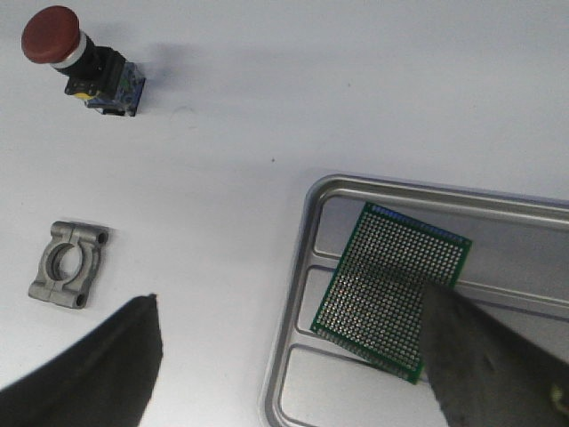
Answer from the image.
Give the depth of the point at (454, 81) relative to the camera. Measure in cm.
The camera is 26.8 cm from the point at (454, 81).
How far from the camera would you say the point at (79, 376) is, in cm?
About 7.7 cm from the camera.
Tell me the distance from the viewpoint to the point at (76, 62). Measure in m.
Close to 0.271 m.
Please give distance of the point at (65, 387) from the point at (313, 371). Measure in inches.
Roughly 7.2 in.
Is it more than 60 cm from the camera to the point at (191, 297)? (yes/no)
No
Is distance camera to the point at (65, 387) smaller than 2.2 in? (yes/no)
No
